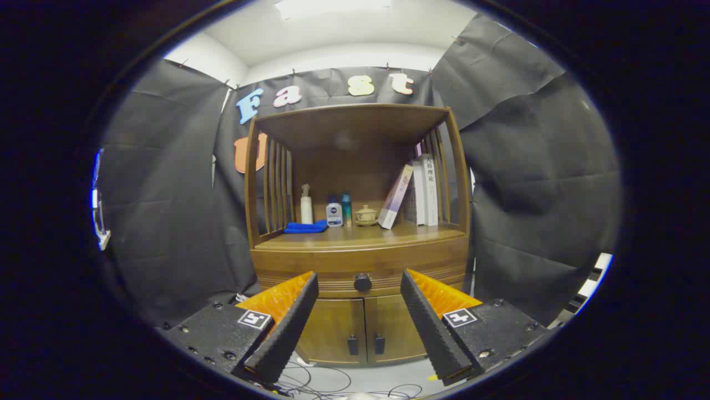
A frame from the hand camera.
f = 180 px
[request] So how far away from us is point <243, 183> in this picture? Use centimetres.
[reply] It's roughly 99.6 centimeters from the lens.
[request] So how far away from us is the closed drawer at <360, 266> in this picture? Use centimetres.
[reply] It's roughly 37.8 centimeters from the lens.
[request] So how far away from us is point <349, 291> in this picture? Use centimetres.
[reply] It's roughly 37.4 centimeters from the lens.
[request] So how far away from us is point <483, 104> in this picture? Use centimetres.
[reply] It's roughly 67.8 centimeters from the lens.
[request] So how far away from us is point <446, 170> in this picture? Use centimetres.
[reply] It's roughly 49.2 centimeters from the lens.
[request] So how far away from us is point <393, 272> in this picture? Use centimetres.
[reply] It's roughly 37.8 centimeters from the lens.
